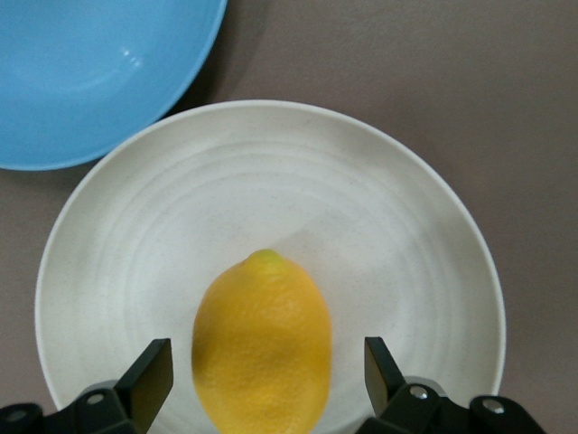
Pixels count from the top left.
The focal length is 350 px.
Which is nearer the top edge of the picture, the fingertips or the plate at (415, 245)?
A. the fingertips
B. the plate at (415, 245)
B
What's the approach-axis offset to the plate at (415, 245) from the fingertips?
0.007 meters
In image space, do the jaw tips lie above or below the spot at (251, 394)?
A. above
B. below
A
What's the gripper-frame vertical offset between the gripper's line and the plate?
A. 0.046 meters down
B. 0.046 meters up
B
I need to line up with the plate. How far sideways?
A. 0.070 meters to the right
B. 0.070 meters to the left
A
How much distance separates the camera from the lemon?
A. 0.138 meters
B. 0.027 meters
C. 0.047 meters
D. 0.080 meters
A
